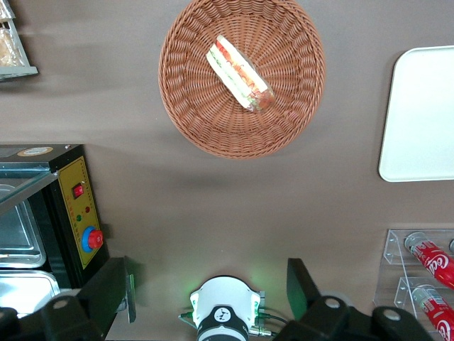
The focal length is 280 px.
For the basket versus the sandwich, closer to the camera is the sandwich.
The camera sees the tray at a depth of 21.5 inches.
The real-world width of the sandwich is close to 2.1 inches.
